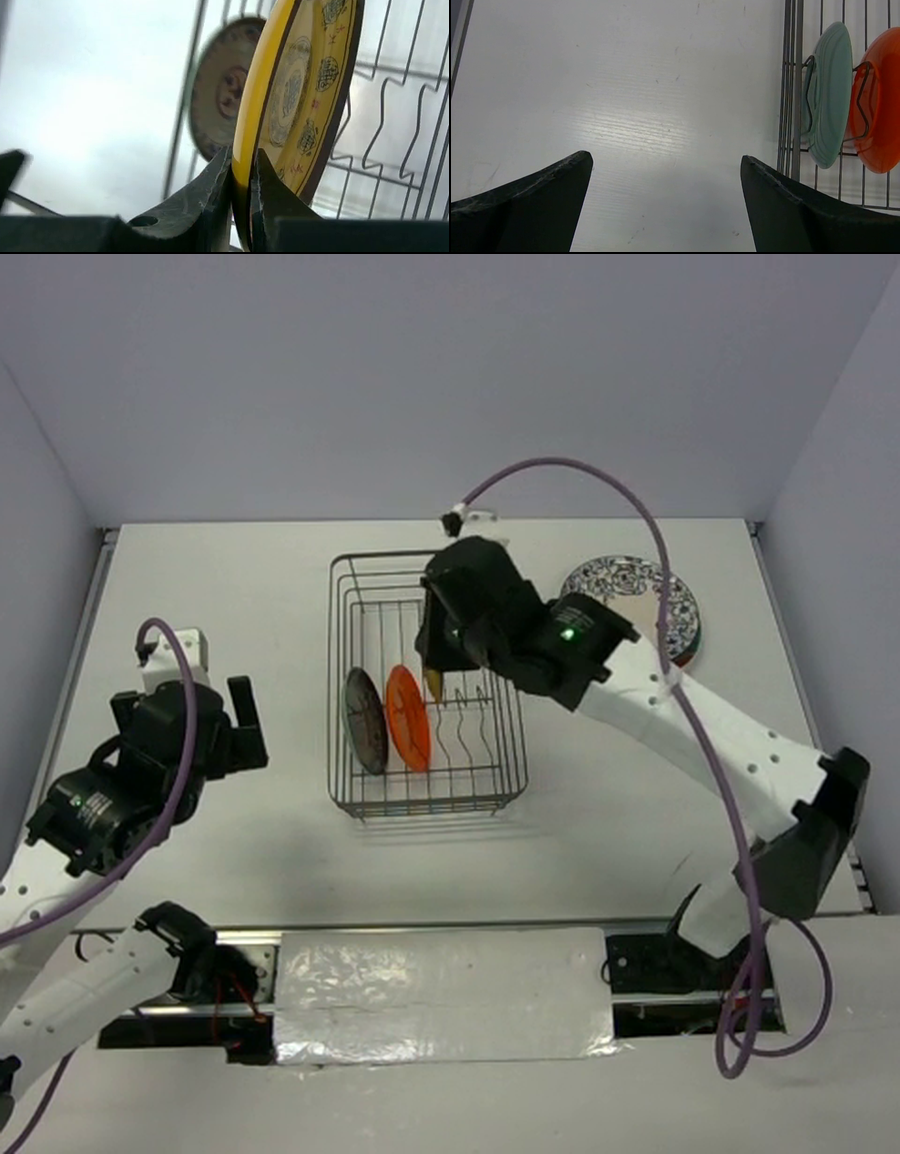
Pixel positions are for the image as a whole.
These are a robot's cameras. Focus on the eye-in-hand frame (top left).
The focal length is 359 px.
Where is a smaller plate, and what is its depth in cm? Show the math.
Pixel: (221, 87)
Endpoints: (201, 154), (238, 18)
Size in the image = √((238 - 201)² + (154 - 18)²) = 141 px
Actual size ≈ 12.5 cm
Depth = focal length × actual size / size in the image = 359 × 12.5 / 141 = 31.8 cm
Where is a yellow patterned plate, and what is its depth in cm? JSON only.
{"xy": [308, 59], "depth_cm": 19.9}
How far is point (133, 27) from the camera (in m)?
0.482
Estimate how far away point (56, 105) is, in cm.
52.7
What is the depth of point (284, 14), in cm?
11.9
